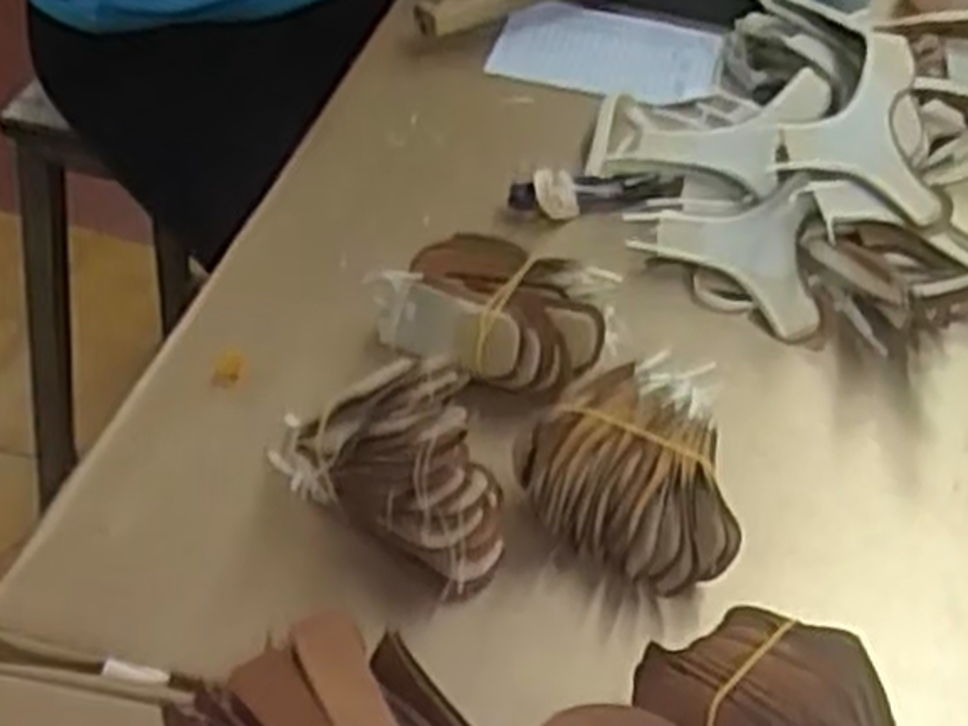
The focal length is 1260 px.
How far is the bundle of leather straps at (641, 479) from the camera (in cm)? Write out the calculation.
Endpoints: (640, 362), (640, 591)
True span ≈ 9.8 cm
Span in pixels = 591 − 362 = 229 px
Depth = focal length × true span / span in pixels = 1260 × 9.8 / 229 = 53.9 cm
